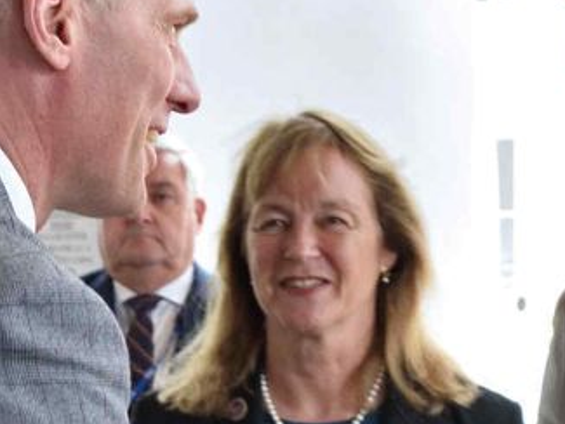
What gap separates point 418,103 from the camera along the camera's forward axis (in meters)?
5.71

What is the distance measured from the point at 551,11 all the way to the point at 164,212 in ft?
20.7

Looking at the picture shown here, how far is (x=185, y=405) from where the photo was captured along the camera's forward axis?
11.0 feet

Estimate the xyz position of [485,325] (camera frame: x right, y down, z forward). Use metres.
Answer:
(0.59, 0.33, 6.41)

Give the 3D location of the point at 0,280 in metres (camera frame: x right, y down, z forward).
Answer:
(-0.18, 0.04, 1.42)

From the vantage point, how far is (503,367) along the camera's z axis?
8638 millimetres

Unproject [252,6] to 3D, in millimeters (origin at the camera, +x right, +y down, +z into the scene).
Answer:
(-69, -485, 5267)

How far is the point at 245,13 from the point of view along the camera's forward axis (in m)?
5.25

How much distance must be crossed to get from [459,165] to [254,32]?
0.85 metres

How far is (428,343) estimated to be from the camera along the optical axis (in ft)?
11.5

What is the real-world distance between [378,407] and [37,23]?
5.91 ft

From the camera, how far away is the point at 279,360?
3427 mm

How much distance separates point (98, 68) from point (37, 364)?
325mm

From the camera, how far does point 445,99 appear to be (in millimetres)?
5783

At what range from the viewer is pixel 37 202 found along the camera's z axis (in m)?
1.65

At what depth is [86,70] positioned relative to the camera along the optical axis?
5.48ft
